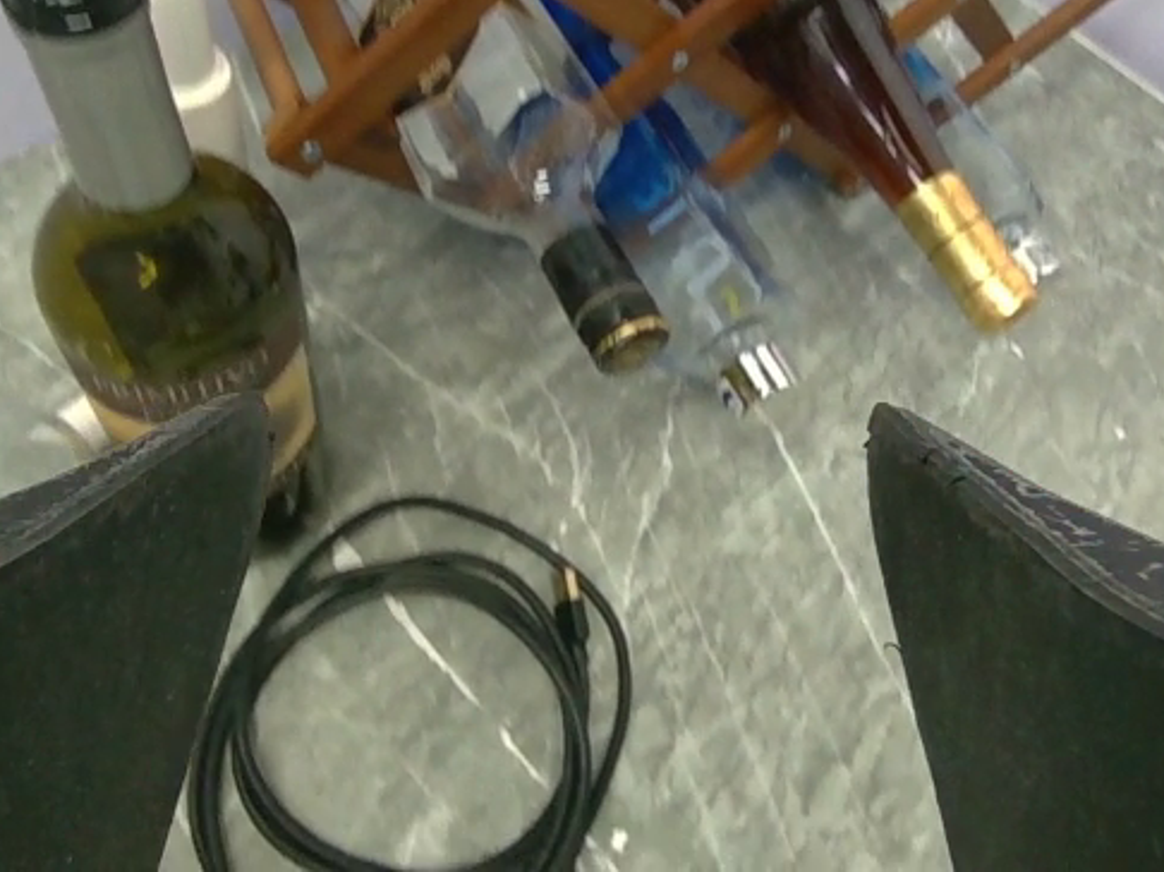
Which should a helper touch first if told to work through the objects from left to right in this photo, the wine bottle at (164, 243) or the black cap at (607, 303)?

The wine bottle.

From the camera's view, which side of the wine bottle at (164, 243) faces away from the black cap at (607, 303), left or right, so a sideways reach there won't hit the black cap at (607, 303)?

Left.

